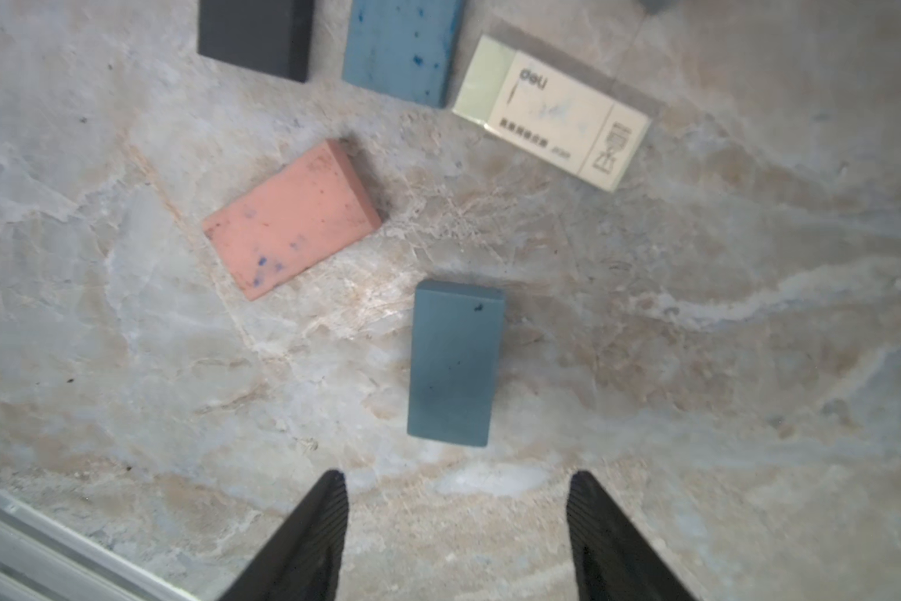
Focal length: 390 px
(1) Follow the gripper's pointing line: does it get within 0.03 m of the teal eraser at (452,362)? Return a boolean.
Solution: true
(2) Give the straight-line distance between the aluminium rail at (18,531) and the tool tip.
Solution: Distance is 0.206 m.
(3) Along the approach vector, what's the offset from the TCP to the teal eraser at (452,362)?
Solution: 0.026 m or so.
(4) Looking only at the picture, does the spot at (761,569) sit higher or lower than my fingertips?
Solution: In the picture, the spot at (761,569) appears lower than the fingertips.
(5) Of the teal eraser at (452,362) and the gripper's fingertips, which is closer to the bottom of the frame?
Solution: The gripper's fingertips are closer to the bottom edge than the teal eraser at (452,362).
